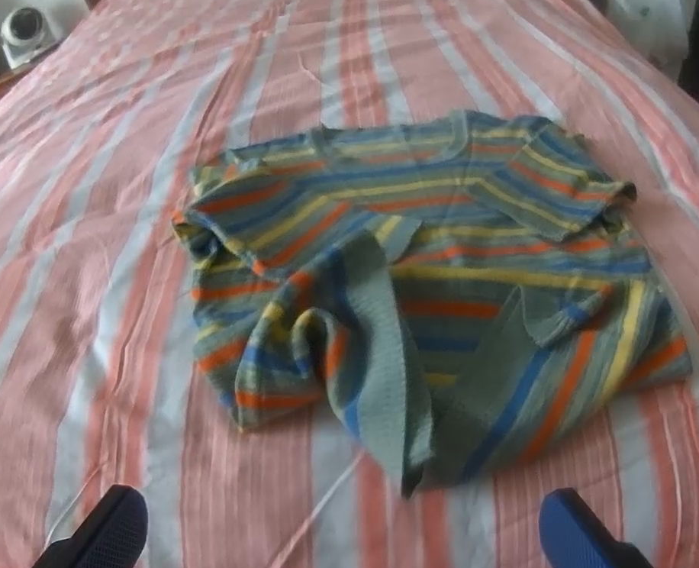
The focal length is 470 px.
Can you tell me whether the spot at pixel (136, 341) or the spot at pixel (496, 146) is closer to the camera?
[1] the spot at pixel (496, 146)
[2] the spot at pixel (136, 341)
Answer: 2
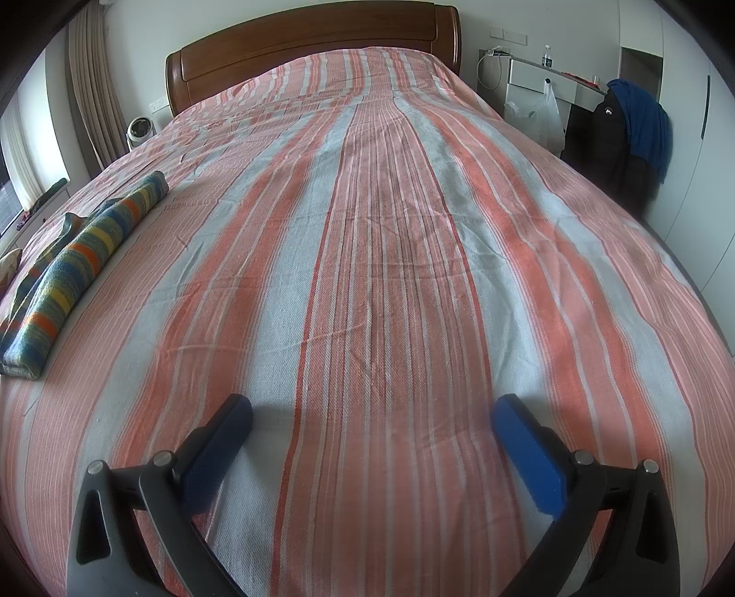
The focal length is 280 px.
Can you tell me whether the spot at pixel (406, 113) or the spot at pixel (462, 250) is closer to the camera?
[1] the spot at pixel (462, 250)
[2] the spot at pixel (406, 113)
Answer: 1
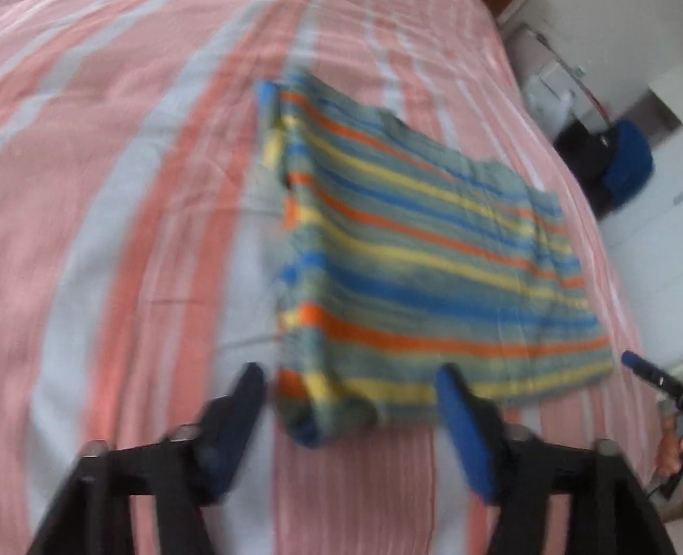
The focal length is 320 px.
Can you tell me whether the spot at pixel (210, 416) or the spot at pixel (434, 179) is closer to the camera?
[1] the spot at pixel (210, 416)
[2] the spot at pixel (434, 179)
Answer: 1
